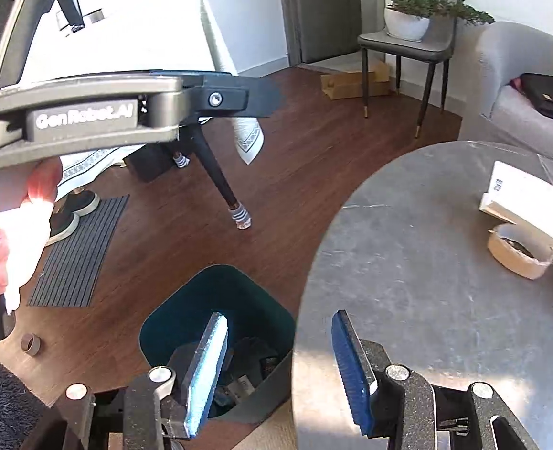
**Question:** Guess how far the point at (x=175, y=180) is from the lens. [cm]
**Answer:** 121.8

**Question:** Guess how far the point at (x=219, y=129) is from the lens. [cm]
**Answer:** 149.7

**Question:** Guess how far the dark teal bin at (x=275, y=307) is from the lens. [cm]
**Answer:** 46.8

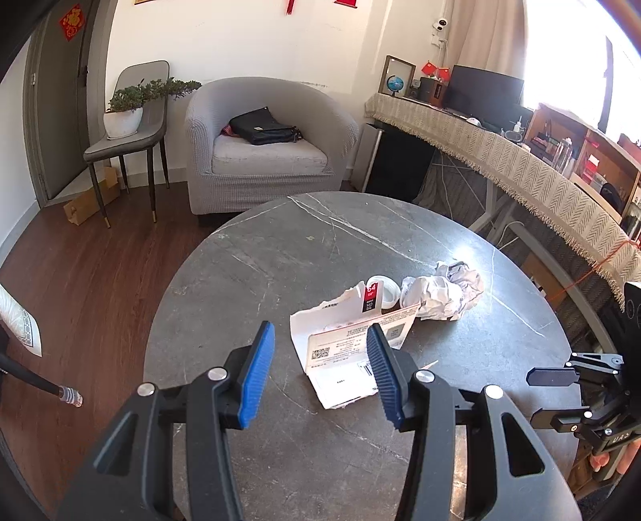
**Question:** Guess how far the grey armchair at (x=265, y=144) is from the lens. [cm]
**Answer:** 96.7

**Question:** Guess how far the torn white cardboard package at (x=341, y=361) is from the lens. [cm]
**Answer:** 14.8

**Question:** Guess how far the round dark marble table at (x=277, y=257) is from the lens. [cm]
**Answer:** 22.5

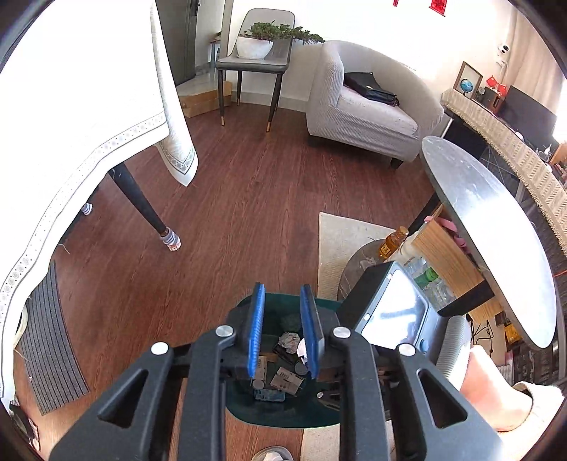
**Question:** Guess how far the chair at (x=255, y=64) is from the lens. [cm]
**Answer:** 89.8

**Question:** Guess how far the grey armchair at (x=368, y=106) is from the lens. [cm]
**Answer:** 88.6

**Question:** Guess how far the pale rug at (x=340, y=237) is from the lens. [cm]
**Answer:** 81.1

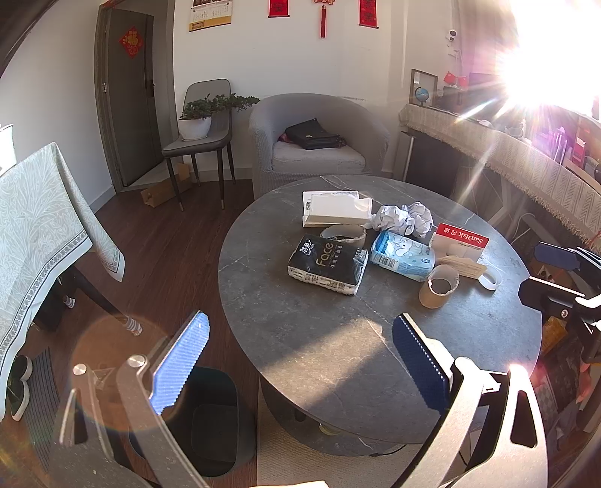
**Question:** Guess how far the dark bin at (x=210, y=420) is from the lens. [cm]
**Answer:** 48.3

**Question:** Guess how far the point at (x=164, y=326) is from the lens. [cm]
**Answer:** 72.7

**Question:** Guess how far the point at (x=162, y=130) is from the lens. [cm]
**Answer:** 216.4

